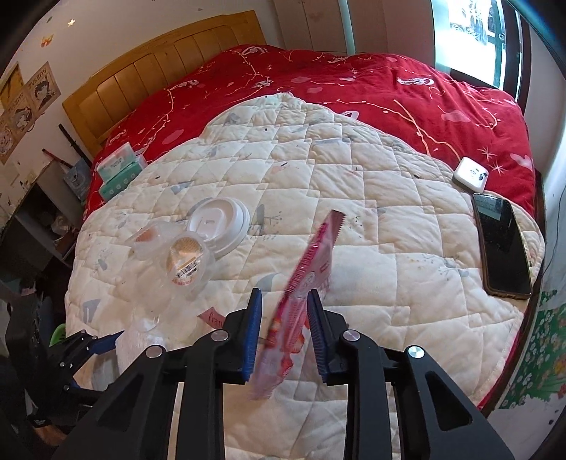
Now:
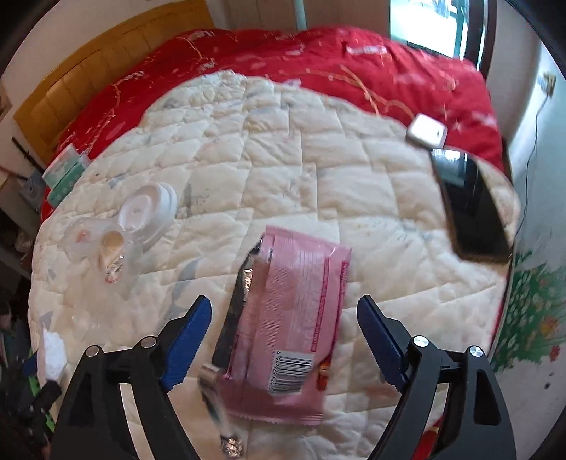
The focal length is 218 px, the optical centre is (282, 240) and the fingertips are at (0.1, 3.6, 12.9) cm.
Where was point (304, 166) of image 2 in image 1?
[366, 201]
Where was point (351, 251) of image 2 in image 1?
[405, 281]
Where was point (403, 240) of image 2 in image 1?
[445, 275]
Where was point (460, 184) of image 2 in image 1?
[494, 227]
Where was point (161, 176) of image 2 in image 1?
[231, 192]
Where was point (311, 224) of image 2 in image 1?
[374, 255]
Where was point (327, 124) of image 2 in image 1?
[385, 161]
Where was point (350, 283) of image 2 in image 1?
[402, 307]
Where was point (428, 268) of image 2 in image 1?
[463, 299]
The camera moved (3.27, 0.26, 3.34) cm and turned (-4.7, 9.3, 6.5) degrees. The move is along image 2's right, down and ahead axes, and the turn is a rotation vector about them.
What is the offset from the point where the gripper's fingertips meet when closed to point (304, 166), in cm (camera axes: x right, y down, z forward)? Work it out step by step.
Same point in image 1: (366, 201)
Lens distortion: too large to triangulate
Depth by eye: about 23.5 cm
Right of the camera: about 2.5 cm
Down from the camera: about -8.4 cm
Offset = (right, down, depth) - fingertips = (2.5, -8.4, 23.5) - (0.1, 3.6, 12.9) = (2.4, -12.0, 10.6) cm
Would the fingertips close on that exact spot? no
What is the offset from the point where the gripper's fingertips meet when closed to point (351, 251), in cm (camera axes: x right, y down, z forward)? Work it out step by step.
Same point in image 1: (405, 281)
Lens distortion: too large to triangulate
Depth by eye: about 15.3 cm
Right of the camera: about 5.1 cm
Down from the camera: about 0.8 cm
Offset = (right, down, depth) - fingertips = (5.1, 0.8, 15.3) - (0.1, 3.6, 12.9) = (5.0, -2.8, 2.4) cm
Would the fingertips close on that exact spot? no
